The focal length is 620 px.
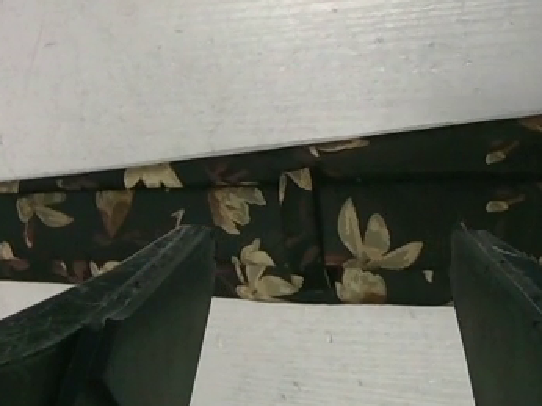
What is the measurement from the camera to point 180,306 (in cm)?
12.5

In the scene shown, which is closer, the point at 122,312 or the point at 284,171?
the point at 122,312

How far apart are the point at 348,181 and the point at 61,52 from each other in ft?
0.48

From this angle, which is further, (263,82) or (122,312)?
(263,82)

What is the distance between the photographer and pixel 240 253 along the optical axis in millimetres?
254

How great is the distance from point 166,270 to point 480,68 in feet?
0.46

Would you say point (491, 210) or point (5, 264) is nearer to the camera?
point (491, 210)

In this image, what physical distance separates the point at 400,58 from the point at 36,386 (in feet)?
0.59

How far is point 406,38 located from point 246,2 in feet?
0.21

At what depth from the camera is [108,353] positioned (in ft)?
0.29

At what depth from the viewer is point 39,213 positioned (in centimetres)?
29.7

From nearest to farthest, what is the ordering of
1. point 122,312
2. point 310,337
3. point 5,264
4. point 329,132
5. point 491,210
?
point 122,312 → point 491,210 → point 329,132 → point 310,337 → point 5,264

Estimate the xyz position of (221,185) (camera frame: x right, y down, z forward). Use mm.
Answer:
(-20, -7, 254)

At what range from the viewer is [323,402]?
27.6cm

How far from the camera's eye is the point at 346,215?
23.0 centimetres

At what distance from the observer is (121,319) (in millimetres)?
92

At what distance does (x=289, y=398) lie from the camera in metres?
0.28

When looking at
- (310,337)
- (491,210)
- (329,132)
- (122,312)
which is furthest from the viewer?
(310,337)

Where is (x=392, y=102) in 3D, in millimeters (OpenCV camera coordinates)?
(45, -37, 223)

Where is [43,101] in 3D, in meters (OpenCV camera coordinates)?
(-0.105, -0.048, 0.293)

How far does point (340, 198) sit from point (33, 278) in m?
0.17

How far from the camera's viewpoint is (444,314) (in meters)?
0.24

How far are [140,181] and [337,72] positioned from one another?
101 mm
